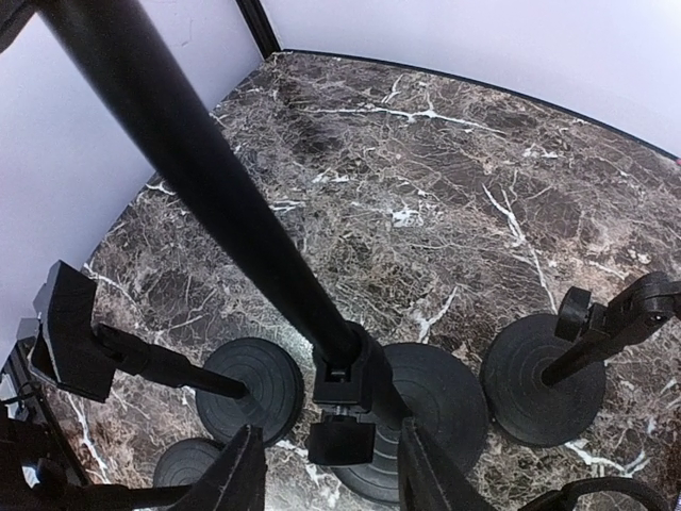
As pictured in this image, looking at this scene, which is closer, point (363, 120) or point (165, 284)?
point (165, 284)

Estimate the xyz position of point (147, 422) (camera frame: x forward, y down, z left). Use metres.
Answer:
(0.334, 0.179, 0.198)

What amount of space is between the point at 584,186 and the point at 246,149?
43.6 centimetres

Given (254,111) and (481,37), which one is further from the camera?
(254,111)

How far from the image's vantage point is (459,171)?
0.380 m

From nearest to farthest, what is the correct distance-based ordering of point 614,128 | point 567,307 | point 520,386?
point 567,307 < point 520,386 < point 614,128

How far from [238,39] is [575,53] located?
570 millimetres

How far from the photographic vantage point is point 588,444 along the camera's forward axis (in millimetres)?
223

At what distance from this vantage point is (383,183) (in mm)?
399

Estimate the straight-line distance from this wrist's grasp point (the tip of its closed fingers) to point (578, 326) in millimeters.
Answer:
134

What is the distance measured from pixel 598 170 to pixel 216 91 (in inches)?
24.79

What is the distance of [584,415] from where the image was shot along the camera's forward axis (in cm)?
22.4

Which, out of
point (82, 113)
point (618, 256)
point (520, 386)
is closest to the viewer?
point (520, 386)

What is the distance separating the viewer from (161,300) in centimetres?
40.6

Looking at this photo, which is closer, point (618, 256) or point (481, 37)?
point (618, 256)

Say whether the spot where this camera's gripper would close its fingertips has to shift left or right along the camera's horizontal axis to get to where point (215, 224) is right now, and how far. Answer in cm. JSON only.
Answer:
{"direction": "left", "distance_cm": 1.9}

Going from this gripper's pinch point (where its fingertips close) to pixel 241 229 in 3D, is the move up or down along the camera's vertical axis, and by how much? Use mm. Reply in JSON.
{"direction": "up", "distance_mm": 56}

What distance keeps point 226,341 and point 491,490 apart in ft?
0.938

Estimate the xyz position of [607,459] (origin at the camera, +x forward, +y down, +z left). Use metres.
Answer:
(0.211, 0.169, -0.231)

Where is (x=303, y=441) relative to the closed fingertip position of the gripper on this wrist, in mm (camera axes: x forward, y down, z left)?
(198, 110, 24)

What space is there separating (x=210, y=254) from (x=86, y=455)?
301 millimetres

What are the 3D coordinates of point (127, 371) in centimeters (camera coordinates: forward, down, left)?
(17.8, 6.5, 11.6)

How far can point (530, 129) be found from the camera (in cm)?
38.2

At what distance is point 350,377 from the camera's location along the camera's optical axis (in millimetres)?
101

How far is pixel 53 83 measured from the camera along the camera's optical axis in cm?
37.1

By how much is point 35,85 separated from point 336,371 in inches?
21.59

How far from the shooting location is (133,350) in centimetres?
18.0
